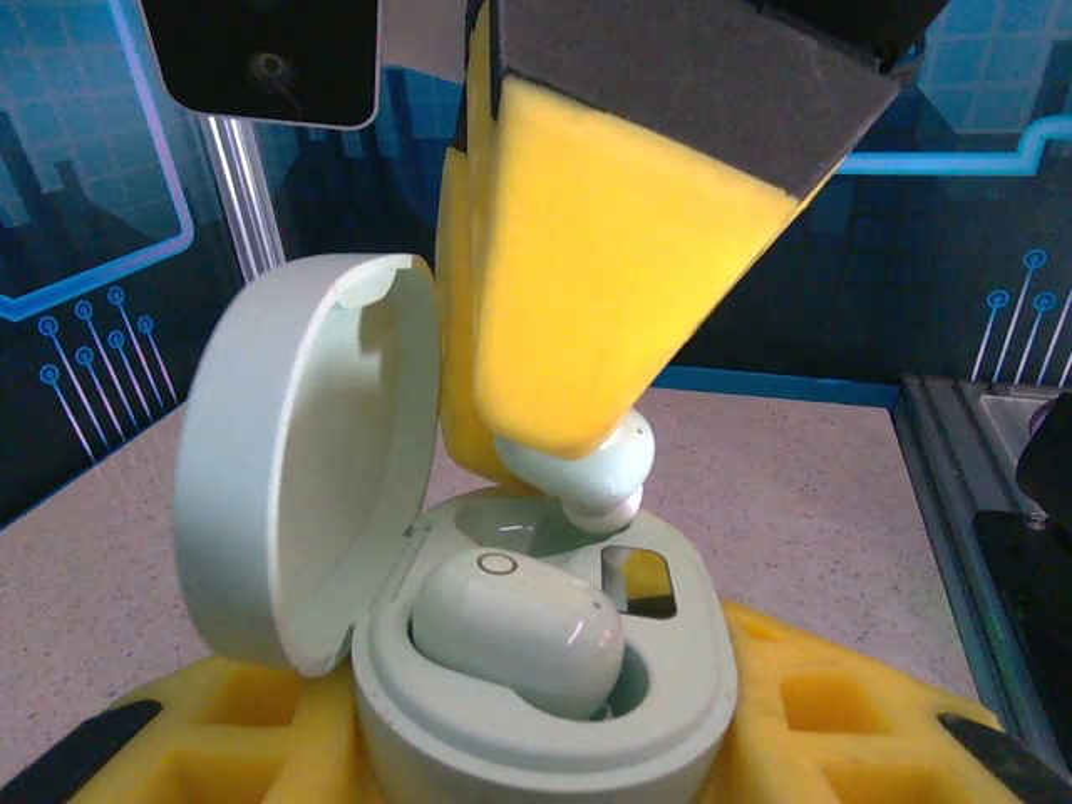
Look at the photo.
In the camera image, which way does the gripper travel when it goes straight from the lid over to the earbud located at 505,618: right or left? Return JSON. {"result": "right"}
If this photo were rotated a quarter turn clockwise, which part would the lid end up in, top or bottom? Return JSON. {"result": "top"}
